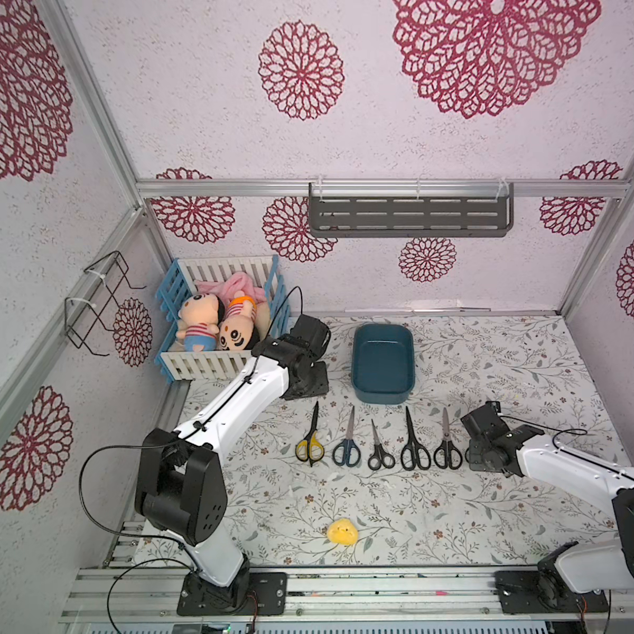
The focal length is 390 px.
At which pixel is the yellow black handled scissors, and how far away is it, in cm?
(310, 449), 95.0 cm
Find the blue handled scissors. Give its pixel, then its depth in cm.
(347, 452), 94.9 cm
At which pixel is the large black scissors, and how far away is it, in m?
(415, 455), 0.935 m
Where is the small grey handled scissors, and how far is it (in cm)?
(388, 460), 93.2 cm
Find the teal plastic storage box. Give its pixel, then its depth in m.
(383, 359), 1.112 m
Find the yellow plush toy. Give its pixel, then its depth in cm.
(341, 531), 80.9 cm
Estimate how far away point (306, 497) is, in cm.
87.5
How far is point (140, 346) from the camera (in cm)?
101.1
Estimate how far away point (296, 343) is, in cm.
68.9
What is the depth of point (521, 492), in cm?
88.8
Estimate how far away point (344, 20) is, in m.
0.73
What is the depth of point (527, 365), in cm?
112.4
